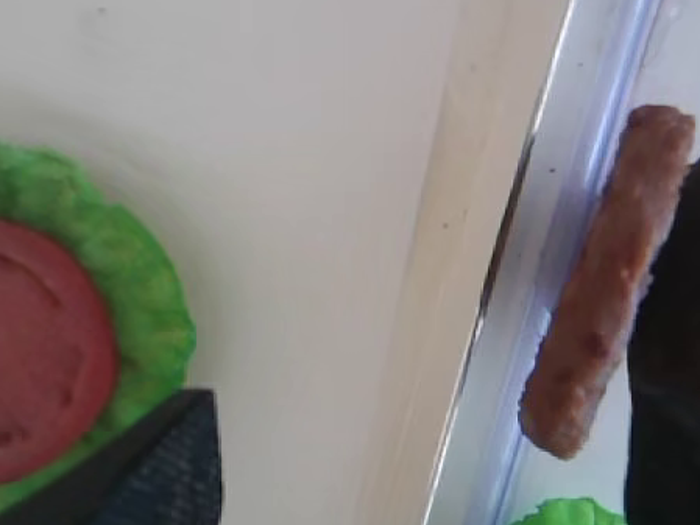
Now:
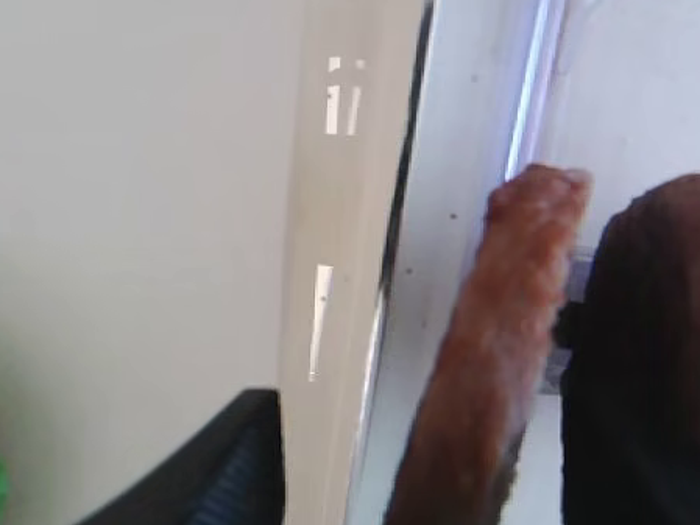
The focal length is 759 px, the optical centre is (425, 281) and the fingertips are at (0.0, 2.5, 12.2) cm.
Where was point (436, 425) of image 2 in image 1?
[603, 243]
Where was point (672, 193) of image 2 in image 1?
out of view
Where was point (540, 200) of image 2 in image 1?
[667, 115]
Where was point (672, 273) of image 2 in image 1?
out of view
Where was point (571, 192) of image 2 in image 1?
[684, 117]
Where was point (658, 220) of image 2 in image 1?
out of view
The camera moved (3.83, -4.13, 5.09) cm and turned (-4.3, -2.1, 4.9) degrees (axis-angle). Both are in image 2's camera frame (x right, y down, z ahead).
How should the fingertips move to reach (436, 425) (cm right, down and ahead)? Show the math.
In image 1: (603, 243)
Lens distortion: small
Corrected for the turn = (603, 243) rotated by (4.3, 2.1, -4.9) degrees = (628, 168)
Disparity in y = 168 - 425 = -257 px
Pixels from centre = 168 - 281 = -113 px
Depth = (focal length * move down - pixels from centre * move ahead) / disparity = (759 * (-4.13) - (-113) * 5.09) / (-257) = (-3134.67 - (-575.17)) / (-257) = -2559.5 / (-257) = 10.0 cm
Right of the camera = (x - centre x) * depth / focal length = (436 - 425) * 10.0 / 759 = 0.1 cm
Down from the camera = (y - centre y) * depth / focal length = (425 - 281) * 10.0 / 759 = 1.9 cm
Offset = (right, down, depth) - fingertips = (0.1, 1.9, 10.0) - (0.0, 2.5, 12.2) = (0.1, -0.6, -2.2) cm
Would closing now pinch that exact spot? maybe
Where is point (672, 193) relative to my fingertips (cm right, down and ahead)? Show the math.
In image 1: out of view, so can't triangulate
Depth: about 13.1 cm
Right of the camera = (x - centre x) * depth / focal length = (672 - 425) * 13.1 / 759 = 4.3 cm
Down from the camera = (y - centre y) * depth / focal length = (193 - 281) * 13.1 / 759 = -1.5 cm
Offset = (right, down, depth) - fingertips = (4.3, -1.5, 13.1) - (0.0, 2.5, 12.2) = (4.3, -4.0, 0.9) cm
Would closing now pinch that exact spot? no
